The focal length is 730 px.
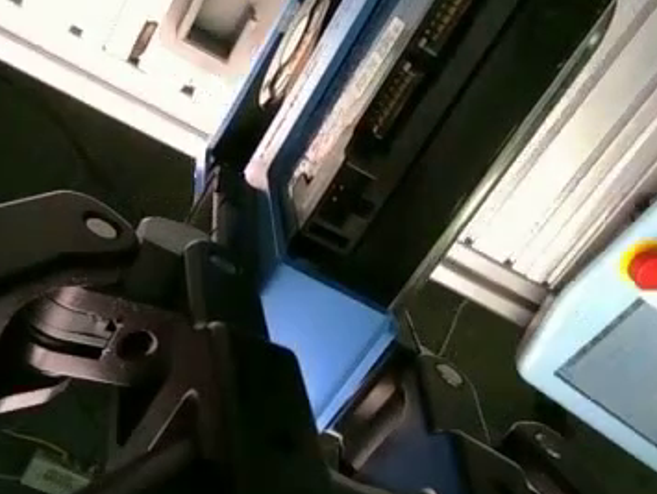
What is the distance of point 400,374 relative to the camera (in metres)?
0.128

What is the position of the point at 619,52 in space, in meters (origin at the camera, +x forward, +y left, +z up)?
(0.525, -0.193, 0.129)

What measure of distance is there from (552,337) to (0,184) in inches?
42.95

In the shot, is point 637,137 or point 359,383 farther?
point 637,137

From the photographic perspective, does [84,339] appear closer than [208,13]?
Yes

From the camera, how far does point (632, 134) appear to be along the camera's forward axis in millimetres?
553

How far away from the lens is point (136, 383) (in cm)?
10.5

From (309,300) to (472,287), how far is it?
0.480m

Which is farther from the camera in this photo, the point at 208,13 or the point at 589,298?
the point at 589,298

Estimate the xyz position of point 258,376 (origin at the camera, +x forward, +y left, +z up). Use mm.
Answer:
(89, 9, -16)

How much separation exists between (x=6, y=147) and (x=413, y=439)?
1340 millimetres

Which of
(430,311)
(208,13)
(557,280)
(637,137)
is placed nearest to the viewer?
(208,13)

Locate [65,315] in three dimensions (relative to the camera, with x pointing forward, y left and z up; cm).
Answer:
(9.9, 3.7, -1.0)

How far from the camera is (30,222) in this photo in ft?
0.321

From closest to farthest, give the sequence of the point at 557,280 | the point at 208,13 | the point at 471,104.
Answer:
the point at 471,104 < the point at 208,13 < the point at 557,280

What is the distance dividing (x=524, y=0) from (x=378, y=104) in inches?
1.03

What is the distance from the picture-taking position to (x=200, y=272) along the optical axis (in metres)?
0.111

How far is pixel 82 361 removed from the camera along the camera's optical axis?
0.103 m

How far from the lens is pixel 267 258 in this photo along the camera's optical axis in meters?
0.129

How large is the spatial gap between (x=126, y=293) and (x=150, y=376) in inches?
0.52

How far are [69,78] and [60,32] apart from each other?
0.095 ft

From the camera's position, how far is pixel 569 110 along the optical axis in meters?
0.538

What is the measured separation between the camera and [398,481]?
110mm
